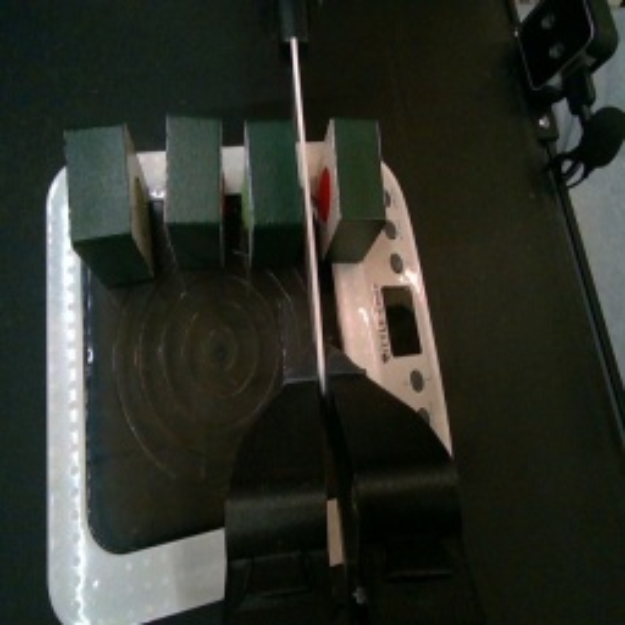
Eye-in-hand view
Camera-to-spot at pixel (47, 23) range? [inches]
8.6 inches.
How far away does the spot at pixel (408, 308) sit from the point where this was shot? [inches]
7.9 inches.
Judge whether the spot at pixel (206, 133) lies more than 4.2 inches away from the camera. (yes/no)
Yes.
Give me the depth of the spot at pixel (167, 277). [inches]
7.0 inches.
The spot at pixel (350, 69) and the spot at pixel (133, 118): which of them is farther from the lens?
The spot at pixel (350, 69).
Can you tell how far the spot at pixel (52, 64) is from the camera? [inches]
8.5 inches.
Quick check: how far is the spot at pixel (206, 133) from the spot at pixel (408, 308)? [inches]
4.6 inches.
